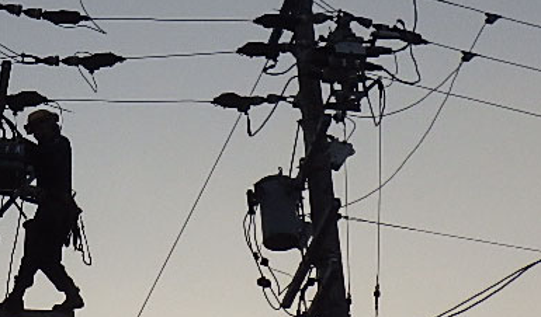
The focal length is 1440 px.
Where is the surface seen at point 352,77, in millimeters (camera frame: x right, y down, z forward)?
(813, -807, 14445)

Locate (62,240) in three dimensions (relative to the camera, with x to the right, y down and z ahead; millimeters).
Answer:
(-1924, 763, 13289)

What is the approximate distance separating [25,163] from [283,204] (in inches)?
105

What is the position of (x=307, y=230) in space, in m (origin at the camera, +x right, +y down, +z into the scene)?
(0.35, 0.69, 13.92)

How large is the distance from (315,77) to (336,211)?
1.54 metres

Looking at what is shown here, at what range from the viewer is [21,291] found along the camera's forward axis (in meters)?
12.8

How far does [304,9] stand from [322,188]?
6.64 feet

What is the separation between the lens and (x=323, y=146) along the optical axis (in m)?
14.0

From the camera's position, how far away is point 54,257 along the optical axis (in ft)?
43.2

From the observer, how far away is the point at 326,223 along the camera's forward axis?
44.4ft

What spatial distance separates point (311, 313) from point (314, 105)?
6.91 ft

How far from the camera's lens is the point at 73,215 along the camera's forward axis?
13405mm

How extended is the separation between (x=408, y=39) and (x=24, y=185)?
450 centimetres

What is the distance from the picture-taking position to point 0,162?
12.7 m

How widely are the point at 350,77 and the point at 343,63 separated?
0.16 m

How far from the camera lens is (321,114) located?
14218mm

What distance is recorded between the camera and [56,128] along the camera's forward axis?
13.8 meters

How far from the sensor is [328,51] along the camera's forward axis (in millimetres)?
14390
